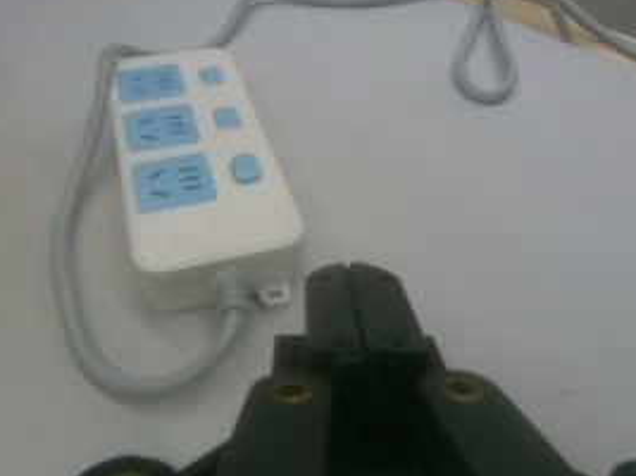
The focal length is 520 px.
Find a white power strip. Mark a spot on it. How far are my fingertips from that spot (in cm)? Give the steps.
Where the fingertips would meet: at (342, 311), depth ≈ 11.2 cm
White power strip: at (213, 213), depth ≈ 21.4 cm
Forward = object depth - fingertip depth = 21.4 - 11.2 = 10.2 cm
Right of the fingertips ≈ -4.5 cm
Down from the fingertips ≈ -3.3 cm
Total distance = √(forward² + right² + down²) = √(10.2² + (-4.5)² + (-3.3)²) = 11.6 cm
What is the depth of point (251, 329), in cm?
21.4
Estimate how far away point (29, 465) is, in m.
0.176
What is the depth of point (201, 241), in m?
0.204
